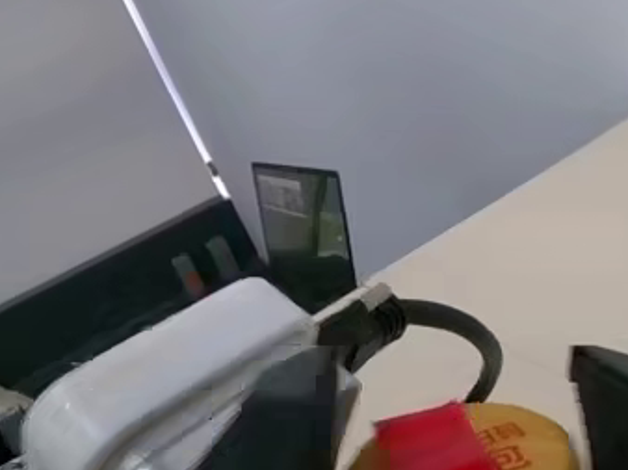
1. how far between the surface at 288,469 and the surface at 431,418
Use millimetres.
33
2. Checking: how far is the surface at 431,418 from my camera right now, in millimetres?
94
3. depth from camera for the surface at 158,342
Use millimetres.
113
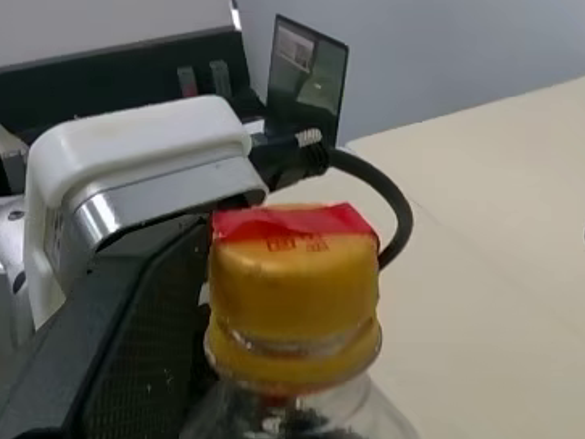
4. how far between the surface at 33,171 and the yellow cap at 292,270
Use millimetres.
78
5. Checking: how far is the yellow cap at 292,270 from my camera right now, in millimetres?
96
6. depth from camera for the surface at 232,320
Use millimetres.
102
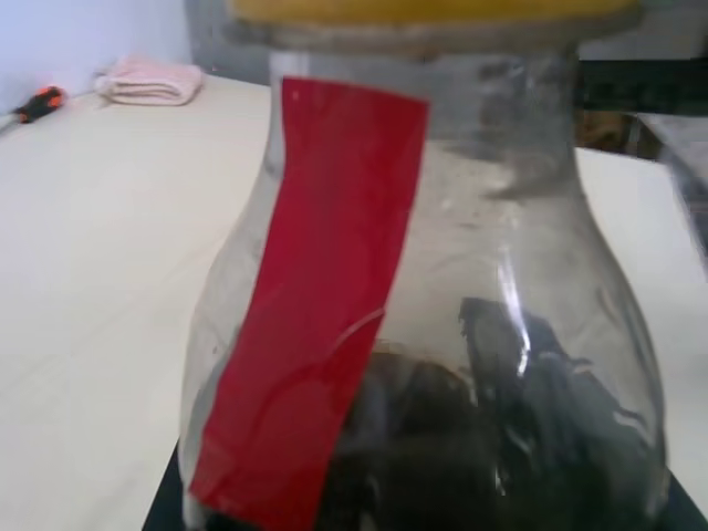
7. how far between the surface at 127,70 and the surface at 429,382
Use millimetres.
688
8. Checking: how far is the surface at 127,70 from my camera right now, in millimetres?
609
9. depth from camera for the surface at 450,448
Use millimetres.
74
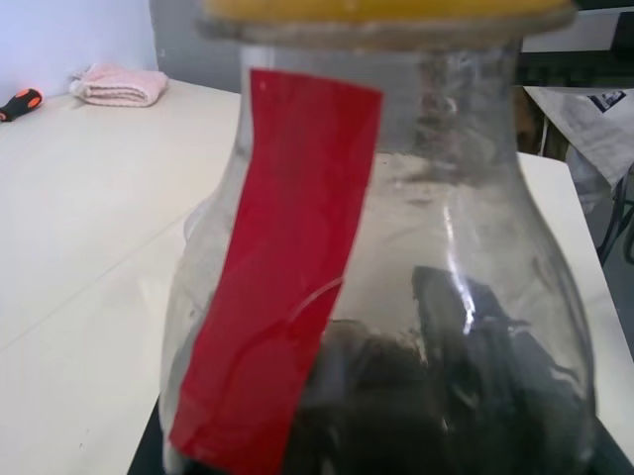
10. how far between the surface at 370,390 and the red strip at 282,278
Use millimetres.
53
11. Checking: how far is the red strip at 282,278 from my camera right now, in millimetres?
119
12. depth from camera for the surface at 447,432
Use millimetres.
67
